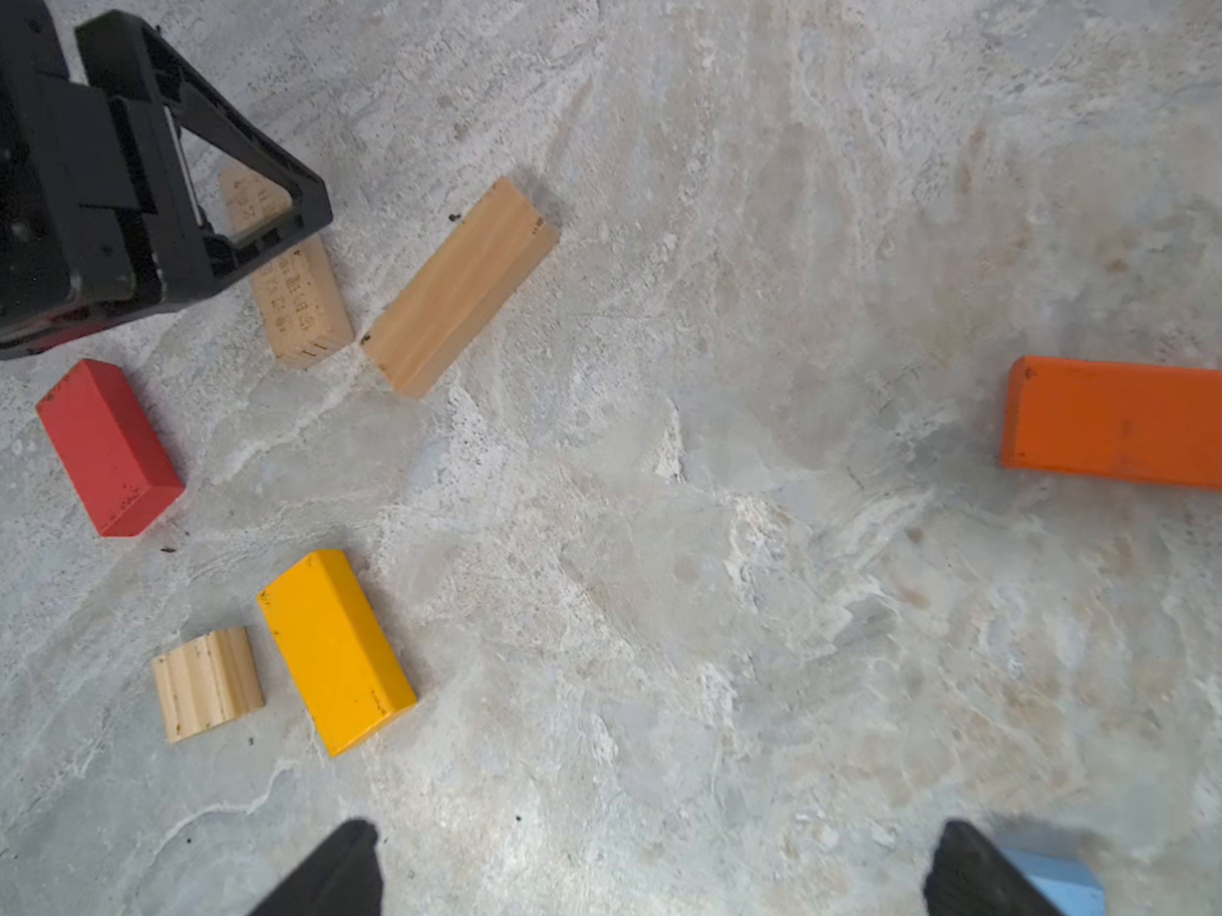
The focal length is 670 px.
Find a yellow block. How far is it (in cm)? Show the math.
Pixel: (333, 643)
Opposite edges: (293, 567), (374, 729)
Apparent size = sqrt((374 - 293)^2 + (729 - 567)^2) = 181 px
Real size: about 6.0 cm
Distance = focal length * real size / apparent size = 670 * 6.0 / 181 = 22.2 cm
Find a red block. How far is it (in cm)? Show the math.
Pixel: (105, 442)
Opposite edges: (68, 373), (148, 524)
Apparent size = sqrt((148 - 68)^2 + (524 - 373)^2) = 171 px
Real size: about 6.3 cm
Distance = focal length * real size / apparent size = 670 * 6.3 / 171 = 24.7 cm
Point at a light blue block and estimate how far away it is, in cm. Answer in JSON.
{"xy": [1076, 882], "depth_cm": 18.2}
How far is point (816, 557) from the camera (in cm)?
21.5
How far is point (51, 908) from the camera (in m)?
0.26
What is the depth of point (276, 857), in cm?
24.6
